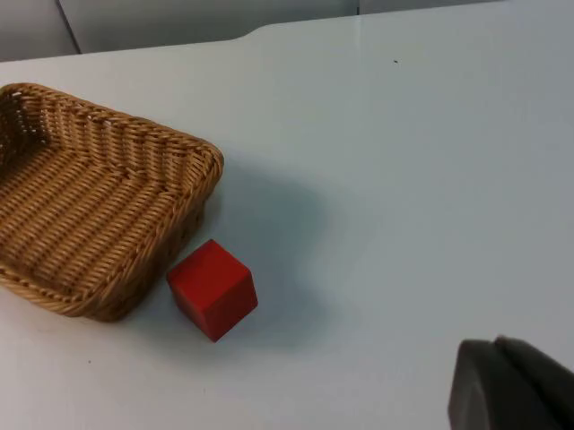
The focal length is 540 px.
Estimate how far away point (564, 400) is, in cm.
9.4
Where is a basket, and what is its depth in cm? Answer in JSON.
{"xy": [91, 216], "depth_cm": 53.7}
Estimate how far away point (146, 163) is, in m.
0.545
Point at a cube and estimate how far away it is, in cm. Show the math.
Location: (213, 288)
Edge pixels: (186, 256), (240, 319)
Size in the image = √((240 − 186)² + (319 − 256)²) = 83 px
Physical size ≈ 6.8 cm
Distance from the camera = focal length × physical size ÷ size in the image = 540 × 6.8 ÷ 83 = 44.2 cm
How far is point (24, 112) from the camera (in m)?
0.600
